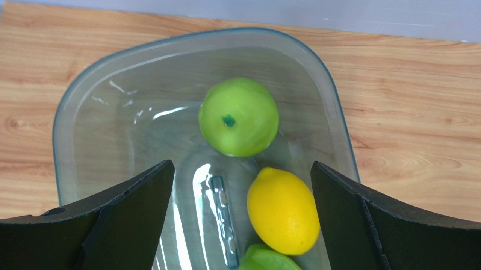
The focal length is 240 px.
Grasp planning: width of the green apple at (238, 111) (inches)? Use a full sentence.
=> Width-wise, the green apple at (238, 111) comes in at 3.0 inches.
